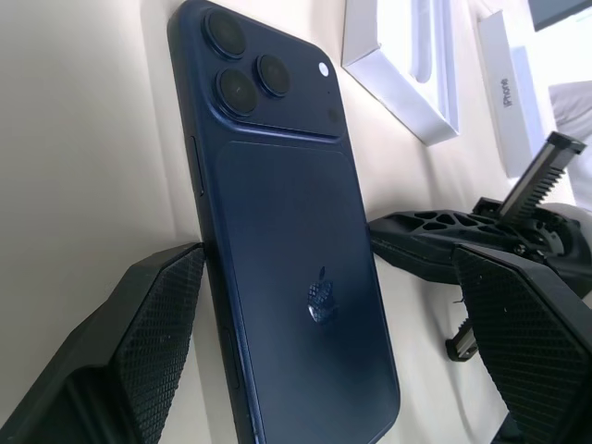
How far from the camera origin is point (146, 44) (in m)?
0.104

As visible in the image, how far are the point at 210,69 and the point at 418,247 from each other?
104 millimetres

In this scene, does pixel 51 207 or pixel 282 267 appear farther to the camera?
pixel 282 267

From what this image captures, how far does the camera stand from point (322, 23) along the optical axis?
0.172 metres

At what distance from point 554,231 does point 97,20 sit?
198mm

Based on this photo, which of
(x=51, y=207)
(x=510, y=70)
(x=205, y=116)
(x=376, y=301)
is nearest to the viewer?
(x=51, y=207)

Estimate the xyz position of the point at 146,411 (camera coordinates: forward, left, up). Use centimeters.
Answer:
(6.5, 2.7, -3.4)

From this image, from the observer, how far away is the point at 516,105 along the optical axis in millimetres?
360

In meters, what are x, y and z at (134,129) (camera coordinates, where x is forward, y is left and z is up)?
(0.097, 0.043, 0.026)

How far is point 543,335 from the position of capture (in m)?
0.065

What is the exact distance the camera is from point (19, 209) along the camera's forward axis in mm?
75

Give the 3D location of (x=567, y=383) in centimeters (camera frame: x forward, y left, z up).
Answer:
(6.0, -4.5, -2.7)

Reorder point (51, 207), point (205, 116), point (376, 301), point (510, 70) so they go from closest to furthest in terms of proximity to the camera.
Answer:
point (51, 207) < point (205, 116) < point (376, 301) < point (510, 70)

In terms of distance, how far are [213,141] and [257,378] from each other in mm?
66

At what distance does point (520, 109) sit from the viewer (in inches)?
14.10

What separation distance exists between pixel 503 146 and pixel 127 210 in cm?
37.5

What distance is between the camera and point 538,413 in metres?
0.067

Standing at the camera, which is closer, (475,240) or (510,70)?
(475,240)

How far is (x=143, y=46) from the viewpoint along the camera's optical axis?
10.3 cm

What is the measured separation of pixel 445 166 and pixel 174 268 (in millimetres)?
219

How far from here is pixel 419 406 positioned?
6.86 inches

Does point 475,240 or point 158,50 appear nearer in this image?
point 158,50

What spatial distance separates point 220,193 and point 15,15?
6.1 centimetres
